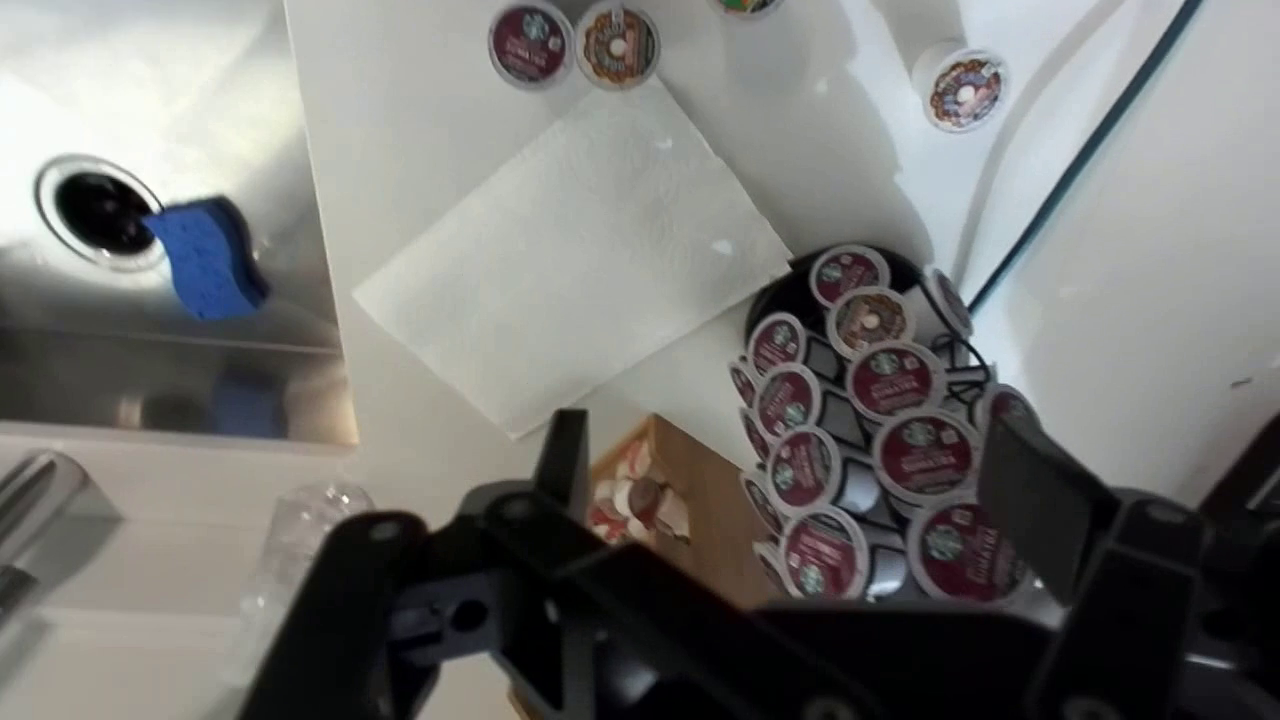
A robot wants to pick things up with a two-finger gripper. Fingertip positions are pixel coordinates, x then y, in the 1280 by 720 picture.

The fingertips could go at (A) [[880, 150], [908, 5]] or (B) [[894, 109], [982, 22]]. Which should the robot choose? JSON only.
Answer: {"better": "B", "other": "slips"}

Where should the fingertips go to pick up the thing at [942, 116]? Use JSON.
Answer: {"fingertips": [[909, 127], [992, 28]]}

